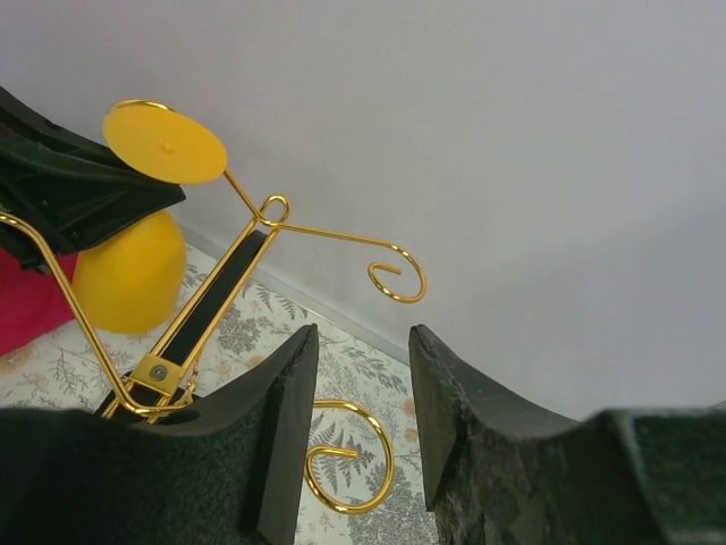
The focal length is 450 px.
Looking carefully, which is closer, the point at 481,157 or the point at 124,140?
the point at 124,140

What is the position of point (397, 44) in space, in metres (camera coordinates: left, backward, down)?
(-0.028, -0.406, -0.214)

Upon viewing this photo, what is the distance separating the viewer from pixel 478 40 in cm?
38.8

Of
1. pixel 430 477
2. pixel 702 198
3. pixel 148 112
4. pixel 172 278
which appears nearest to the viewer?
pixel 430 477

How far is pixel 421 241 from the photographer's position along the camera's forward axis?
54.2 centimetres

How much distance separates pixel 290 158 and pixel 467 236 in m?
0.225

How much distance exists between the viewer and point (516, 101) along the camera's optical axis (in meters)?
0.412

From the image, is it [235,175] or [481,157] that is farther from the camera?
[235,175]

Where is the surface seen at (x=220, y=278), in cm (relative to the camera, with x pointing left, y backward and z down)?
(8.5, -25.6, 0.1)

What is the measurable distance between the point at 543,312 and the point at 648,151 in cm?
22.7

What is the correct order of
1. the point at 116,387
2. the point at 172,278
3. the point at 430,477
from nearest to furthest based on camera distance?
the point at 430,477 < the point at 116,387 < the point at 172,278

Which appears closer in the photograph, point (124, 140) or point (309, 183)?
point (124, 140)

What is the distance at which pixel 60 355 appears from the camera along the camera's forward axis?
0.448 metres

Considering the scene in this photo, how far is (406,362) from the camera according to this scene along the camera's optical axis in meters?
0.652

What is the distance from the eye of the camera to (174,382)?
0.206m

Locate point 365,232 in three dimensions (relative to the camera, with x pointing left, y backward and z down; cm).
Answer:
(0.1, -55.4, -5.7)

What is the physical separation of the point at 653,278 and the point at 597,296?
0.062 m

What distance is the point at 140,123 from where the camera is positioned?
286 mm

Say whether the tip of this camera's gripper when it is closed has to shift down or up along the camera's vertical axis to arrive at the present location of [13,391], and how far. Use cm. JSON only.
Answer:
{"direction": "down", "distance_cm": 8.8}

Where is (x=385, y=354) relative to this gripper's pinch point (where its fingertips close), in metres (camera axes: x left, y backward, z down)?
(-0.027, -0.494, 0.093)

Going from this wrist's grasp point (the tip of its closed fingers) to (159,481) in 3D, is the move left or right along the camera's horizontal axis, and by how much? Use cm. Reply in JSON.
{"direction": "left", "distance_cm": 2.0}

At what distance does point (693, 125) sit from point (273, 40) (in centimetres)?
39.5

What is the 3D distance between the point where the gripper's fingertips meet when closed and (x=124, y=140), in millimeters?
218

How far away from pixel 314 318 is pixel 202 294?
0.385 metres

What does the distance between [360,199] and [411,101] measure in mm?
131

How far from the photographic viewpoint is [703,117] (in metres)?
0.382

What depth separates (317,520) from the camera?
463 mm
